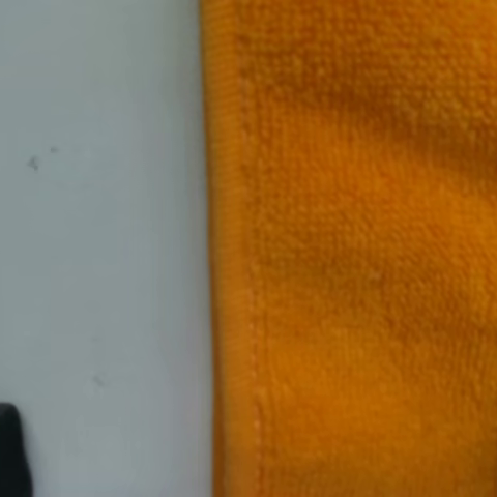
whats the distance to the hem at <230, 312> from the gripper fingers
roughly 25 mm

